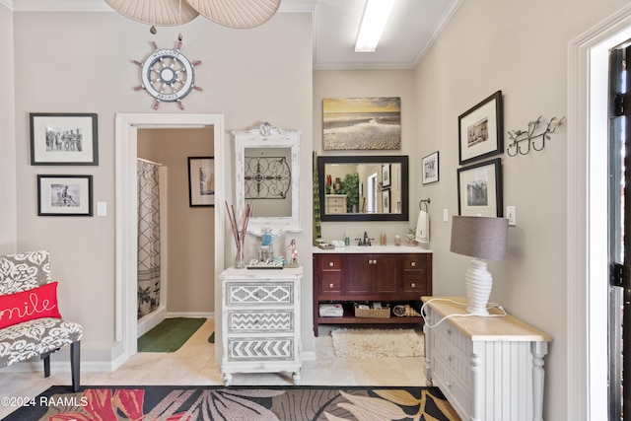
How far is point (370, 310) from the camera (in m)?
3.04
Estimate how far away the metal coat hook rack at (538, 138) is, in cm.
160.8
